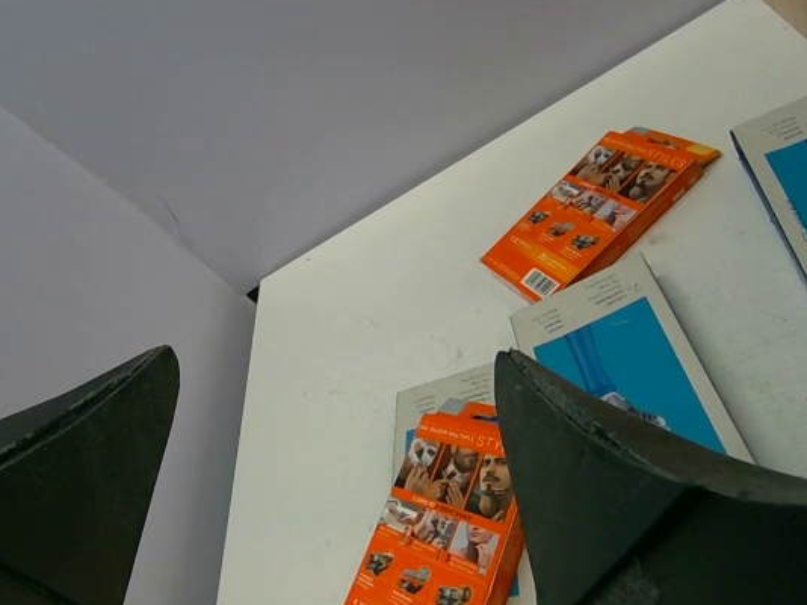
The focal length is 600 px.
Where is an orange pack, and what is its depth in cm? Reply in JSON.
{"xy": [432, 581], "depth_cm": 36.9}
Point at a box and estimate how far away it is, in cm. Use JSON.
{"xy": [792, 147], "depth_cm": 41.8}
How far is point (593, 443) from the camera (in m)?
0.09
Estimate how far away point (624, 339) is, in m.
0.41
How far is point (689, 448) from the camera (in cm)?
8.5
